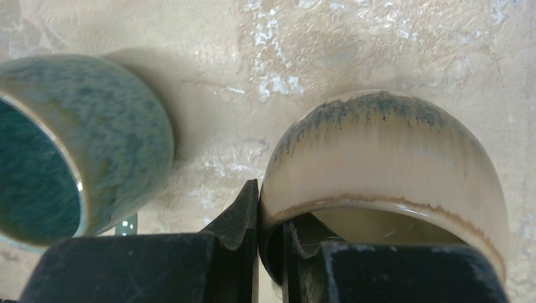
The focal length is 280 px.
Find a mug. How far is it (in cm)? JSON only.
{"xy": [380, 165], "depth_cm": 8.2}
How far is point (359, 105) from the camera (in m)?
0.096
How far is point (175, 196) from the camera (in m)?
0.223
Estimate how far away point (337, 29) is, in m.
0.154
